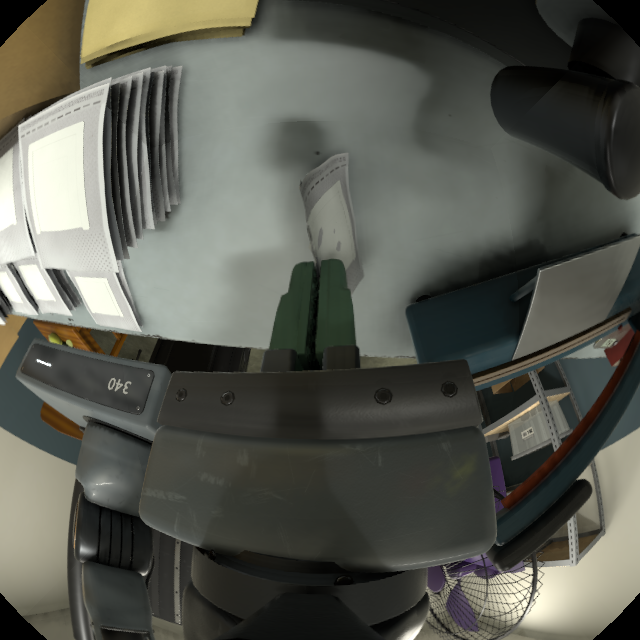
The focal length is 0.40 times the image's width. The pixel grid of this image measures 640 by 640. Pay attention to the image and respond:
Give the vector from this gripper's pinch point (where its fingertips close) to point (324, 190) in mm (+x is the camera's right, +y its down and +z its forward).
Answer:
(0, -46, -20)

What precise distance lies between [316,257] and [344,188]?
0.053 m

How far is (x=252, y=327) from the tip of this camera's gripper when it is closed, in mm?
128

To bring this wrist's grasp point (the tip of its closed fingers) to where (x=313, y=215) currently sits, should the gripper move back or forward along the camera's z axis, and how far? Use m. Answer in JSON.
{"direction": "back", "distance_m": 0.028}

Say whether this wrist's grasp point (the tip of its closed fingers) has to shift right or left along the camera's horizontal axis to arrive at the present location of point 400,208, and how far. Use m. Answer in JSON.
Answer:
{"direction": "right", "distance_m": 0.050}

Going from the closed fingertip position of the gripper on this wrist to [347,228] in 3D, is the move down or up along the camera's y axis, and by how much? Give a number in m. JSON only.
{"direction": "up", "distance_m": 0.036}

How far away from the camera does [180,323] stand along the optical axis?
0.232m

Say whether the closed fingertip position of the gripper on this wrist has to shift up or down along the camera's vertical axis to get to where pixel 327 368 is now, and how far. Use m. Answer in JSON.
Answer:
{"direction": "down", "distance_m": 0.030}

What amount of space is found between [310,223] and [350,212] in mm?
55

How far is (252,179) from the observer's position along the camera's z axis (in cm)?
13.3

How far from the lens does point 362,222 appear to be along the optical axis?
0.157 metres

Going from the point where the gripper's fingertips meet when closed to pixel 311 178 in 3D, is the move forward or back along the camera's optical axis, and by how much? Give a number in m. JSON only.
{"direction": "back", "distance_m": 0.033}

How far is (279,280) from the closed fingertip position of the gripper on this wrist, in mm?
74

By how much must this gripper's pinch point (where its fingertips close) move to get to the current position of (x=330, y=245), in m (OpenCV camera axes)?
(0.003, -0.022, -0.006)

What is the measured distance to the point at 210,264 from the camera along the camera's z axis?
180mm

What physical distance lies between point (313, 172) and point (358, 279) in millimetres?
88

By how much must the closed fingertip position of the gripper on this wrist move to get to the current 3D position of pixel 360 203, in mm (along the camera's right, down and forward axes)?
(24, -57, 16)

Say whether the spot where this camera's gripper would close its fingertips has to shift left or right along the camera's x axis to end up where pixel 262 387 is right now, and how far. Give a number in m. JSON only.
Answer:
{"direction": "left", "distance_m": 0.018}

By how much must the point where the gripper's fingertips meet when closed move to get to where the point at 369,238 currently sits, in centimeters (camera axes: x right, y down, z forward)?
(3.2, -4.0, 3.6)

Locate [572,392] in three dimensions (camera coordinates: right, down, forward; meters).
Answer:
(1.603, 0.460, 0.986)
